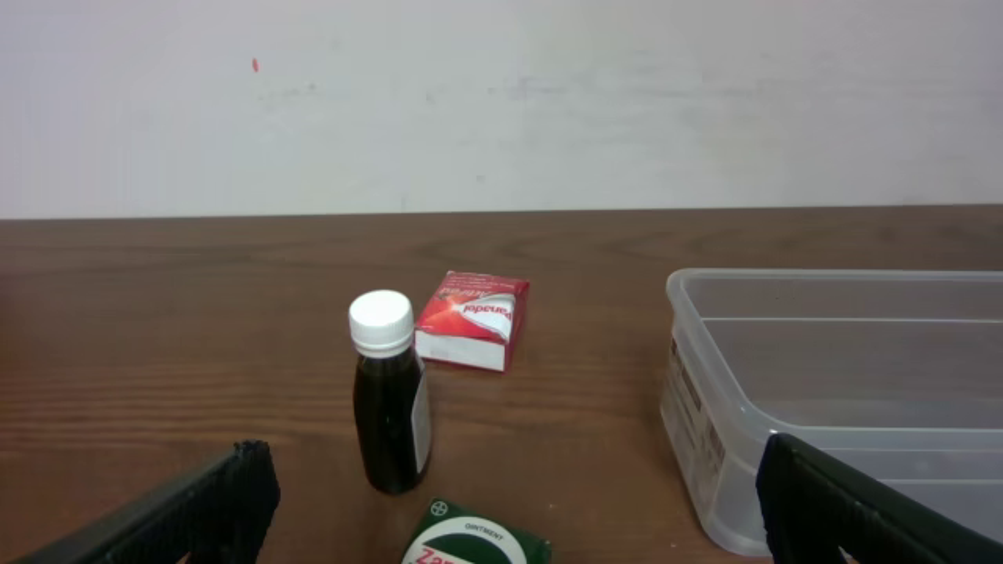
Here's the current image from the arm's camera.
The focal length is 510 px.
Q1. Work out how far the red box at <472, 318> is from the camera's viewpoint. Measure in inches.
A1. I'd say 14.5 inches.

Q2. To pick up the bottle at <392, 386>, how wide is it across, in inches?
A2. Close to 1.5 inches.

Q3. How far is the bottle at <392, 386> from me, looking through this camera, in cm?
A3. 24.9 centimetres, roughly.

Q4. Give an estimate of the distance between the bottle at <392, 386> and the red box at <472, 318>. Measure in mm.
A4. Somewhere around 126 millimetres.

